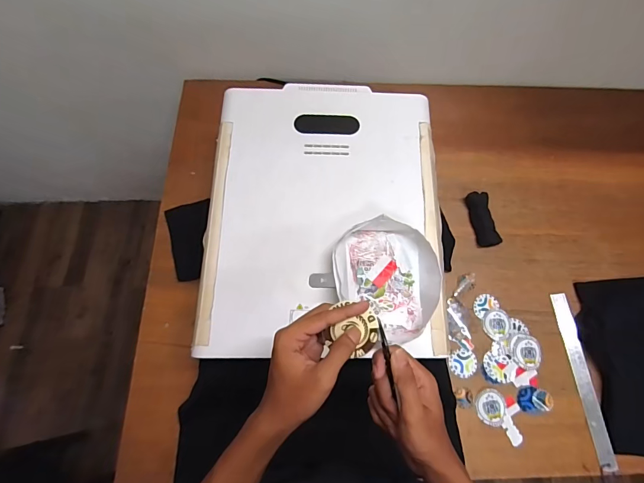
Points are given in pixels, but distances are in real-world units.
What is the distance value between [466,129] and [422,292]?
54.3 centimetres

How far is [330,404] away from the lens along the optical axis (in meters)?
0.627

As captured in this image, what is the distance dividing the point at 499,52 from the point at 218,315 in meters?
1.107

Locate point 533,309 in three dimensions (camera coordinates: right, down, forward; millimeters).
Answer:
(449, 144, 751)

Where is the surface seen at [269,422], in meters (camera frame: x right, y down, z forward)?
(-0.051, 0.175, 0.357)

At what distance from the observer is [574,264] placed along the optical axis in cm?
77.9

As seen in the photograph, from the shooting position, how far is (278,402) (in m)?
0.357

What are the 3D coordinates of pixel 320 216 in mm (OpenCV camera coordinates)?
(-2, -44, 637)

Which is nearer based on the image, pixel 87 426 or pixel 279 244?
pixel 279 244

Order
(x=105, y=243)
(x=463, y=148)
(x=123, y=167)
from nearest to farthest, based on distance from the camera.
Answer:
(x=463, y=148)
(x=105, y=243)
(x=123, y=167)

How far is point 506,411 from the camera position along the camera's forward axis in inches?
26.73

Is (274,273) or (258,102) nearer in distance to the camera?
(274,273)

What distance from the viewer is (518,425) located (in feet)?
2.206

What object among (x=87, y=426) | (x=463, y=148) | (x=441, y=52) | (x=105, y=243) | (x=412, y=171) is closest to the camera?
(x=412, y=171)

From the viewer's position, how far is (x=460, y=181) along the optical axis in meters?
0.847

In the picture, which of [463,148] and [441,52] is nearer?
[463,148]

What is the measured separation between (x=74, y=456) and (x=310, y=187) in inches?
55.50

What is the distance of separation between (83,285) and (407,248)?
151.8cm

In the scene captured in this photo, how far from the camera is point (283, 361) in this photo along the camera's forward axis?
36.2 cm

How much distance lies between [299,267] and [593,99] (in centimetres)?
97.5

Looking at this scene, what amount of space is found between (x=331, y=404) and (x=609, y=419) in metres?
0.531

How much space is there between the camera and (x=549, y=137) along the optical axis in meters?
0.889

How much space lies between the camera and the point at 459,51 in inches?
44.51
